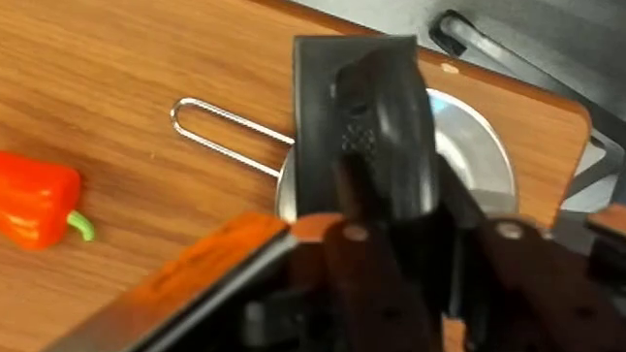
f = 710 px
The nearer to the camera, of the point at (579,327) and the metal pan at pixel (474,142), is the point at (579,327).
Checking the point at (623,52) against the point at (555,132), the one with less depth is the point at (555,132).
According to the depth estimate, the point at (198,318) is one hundred four millimetres from the camera.
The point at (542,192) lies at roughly four hundred thirty-five millimetres from the camera.
